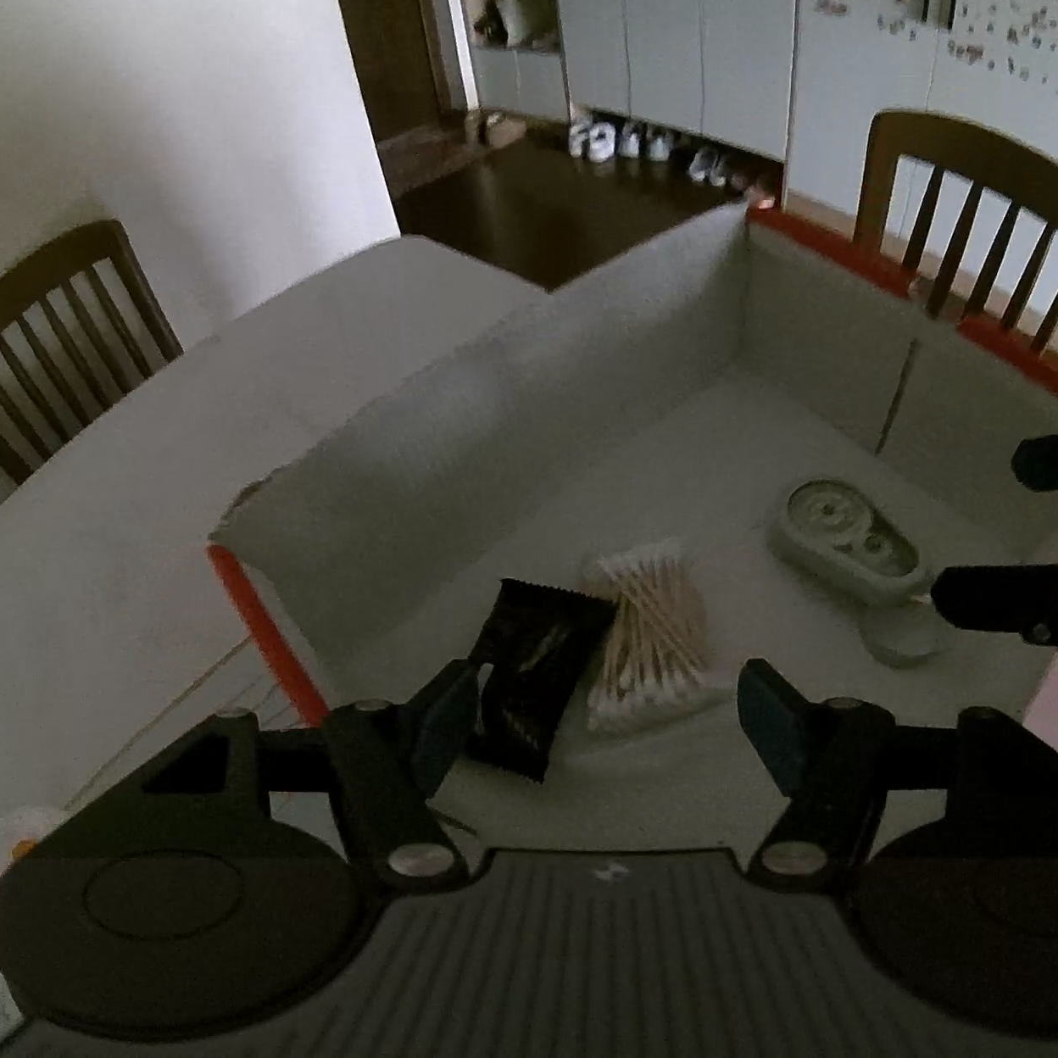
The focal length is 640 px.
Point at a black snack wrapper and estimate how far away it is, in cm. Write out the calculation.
Location: (531, 669)
Endpoints: (488, 764), (562, 589)
Size in the image = sqrt((562 - 488)**2 + (764 - 589)**2) = 190 px
Actual size ~ 7.6 cm
Depth = focal length * actual size / size in the image = 640 * 7.6 / 190 = 25.6 cm
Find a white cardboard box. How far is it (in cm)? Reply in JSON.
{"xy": [531, 398], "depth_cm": 26.0}
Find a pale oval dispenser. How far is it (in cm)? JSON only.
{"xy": [849, 542], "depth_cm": 26.7}
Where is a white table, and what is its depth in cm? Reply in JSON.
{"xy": [108, 508], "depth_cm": 33.6}
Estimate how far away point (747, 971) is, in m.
0.04
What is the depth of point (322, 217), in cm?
105.1
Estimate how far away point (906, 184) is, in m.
1.47
